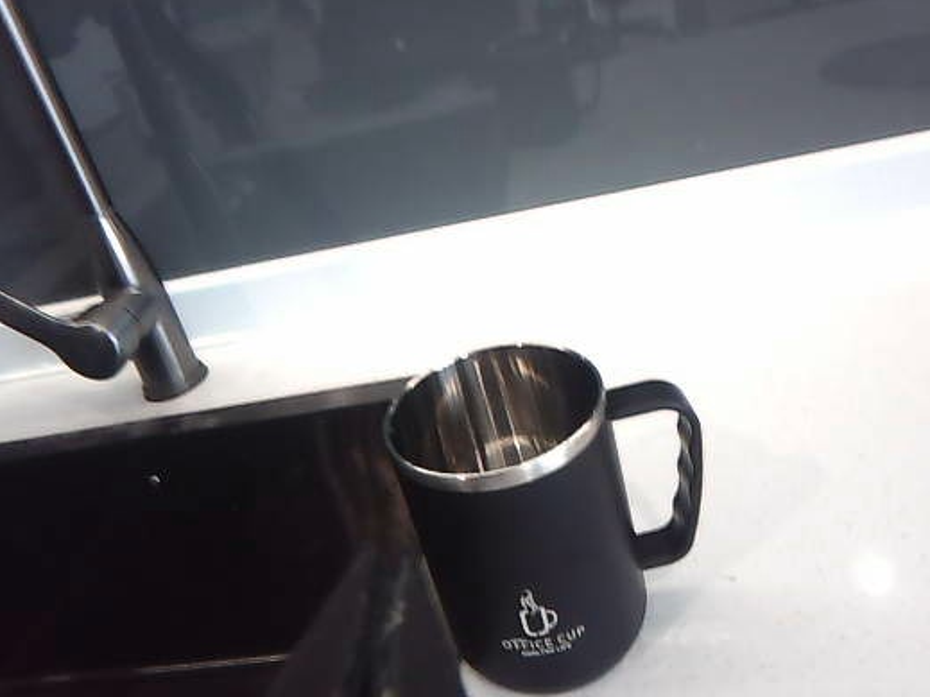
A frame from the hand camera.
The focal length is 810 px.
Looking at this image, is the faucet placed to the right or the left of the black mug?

left

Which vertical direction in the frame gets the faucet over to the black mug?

down

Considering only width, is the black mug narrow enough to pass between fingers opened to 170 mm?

yes

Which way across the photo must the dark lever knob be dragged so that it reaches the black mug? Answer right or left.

right

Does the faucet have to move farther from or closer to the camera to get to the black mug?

closer

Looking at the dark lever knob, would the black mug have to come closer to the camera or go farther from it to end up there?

farther

